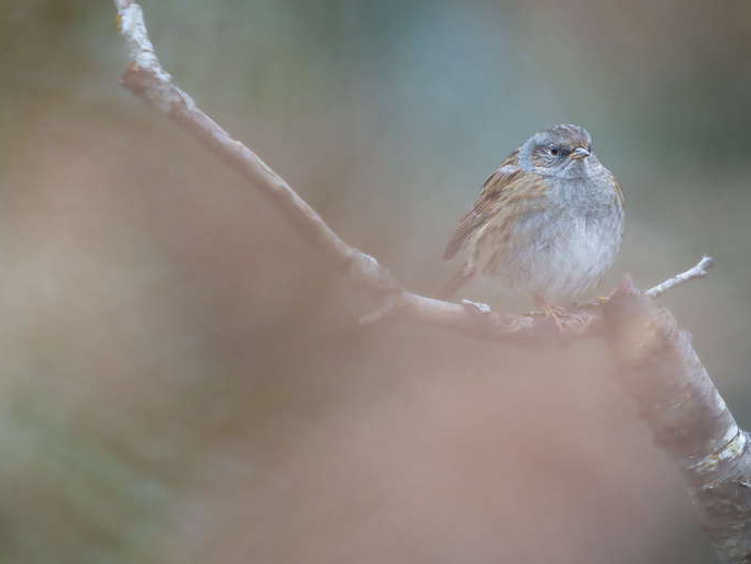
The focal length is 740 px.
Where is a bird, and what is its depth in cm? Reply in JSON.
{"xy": [542, 222], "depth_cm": 42.3}
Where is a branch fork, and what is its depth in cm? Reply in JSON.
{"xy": [622, 322], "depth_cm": 32.3}
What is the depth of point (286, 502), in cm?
29.4
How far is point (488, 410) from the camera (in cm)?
35.5
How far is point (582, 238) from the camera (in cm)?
41.5
